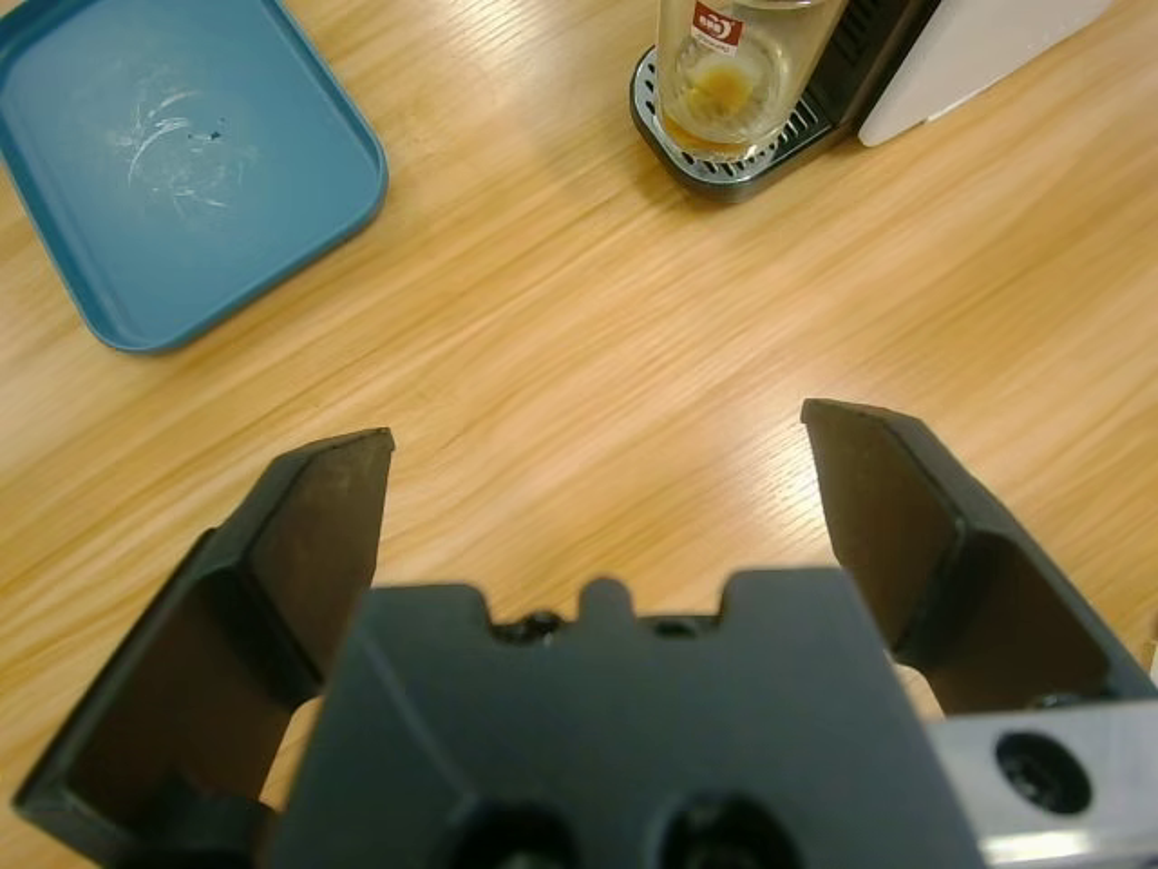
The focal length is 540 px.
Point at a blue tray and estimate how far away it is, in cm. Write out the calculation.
Position in the image: (163, 156)
Endpoints: (29, 218), (314, 47)
Apparent size = √((314 − 29)² + (218 − 47)²) = 332 px
True size ≈ 17.4 cm
Depth = focal length × true size ÷ apparent size = 540 × 17.4 ÷ 332 = 28.3 cm
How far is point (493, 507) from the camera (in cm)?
25.9
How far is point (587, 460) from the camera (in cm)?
26.1
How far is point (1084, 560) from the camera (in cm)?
25.5
